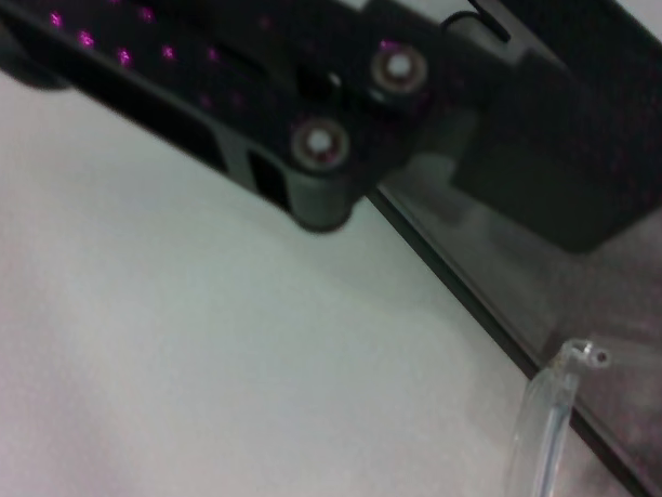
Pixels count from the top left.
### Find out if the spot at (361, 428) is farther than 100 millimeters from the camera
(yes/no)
Yes.

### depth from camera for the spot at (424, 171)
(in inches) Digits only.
8.3

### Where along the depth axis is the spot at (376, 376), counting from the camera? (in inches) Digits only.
8.0

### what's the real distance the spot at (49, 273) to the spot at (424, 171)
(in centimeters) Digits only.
12.7

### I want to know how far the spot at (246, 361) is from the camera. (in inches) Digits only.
8.1

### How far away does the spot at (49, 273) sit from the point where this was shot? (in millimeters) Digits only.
217

